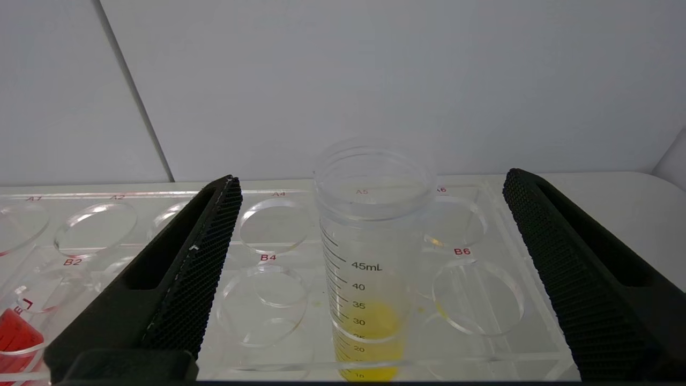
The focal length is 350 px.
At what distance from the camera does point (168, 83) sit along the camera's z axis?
0.734 ft

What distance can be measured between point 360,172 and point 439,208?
0.064m

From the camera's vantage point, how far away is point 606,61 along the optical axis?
0.752 ft

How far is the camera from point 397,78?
23.0 centimetres

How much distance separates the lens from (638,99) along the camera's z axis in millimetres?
248

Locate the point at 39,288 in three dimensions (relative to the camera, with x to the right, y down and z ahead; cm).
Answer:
(-17.7, 5.3, 20.0)

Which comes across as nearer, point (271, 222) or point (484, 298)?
point (484, 298)

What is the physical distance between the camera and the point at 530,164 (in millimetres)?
282

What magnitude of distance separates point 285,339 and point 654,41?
0.944ft

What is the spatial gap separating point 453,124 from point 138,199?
242 millimetres

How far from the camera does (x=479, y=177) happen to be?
28.2cm

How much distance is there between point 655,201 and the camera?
10.23 inches

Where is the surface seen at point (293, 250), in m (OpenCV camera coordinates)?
(-0.032, 0.032, 0.213)

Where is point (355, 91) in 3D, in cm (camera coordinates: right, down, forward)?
(0.6, -7.1, 23.4)

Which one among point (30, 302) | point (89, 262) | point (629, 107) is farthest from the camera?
point (629, 107)

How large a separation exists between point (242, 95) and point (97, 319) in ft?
0.621

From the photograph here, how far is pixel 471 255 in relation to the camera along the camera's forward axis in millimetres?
219

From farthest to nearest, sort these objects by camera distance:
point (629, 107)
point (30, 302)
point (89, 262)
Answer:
point (629, 107) > point (89, 262) > point (30, 302)

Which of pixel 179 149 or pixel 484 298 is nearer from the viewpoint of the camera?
pixel 484 298

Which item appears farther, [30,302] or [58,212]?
[58,212]

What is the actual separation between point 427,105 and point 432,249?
10.0 cm

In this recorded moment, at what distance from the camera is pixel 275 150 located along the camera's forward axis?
10.33 inches

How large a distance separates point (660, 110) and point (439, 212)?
0.591 feet
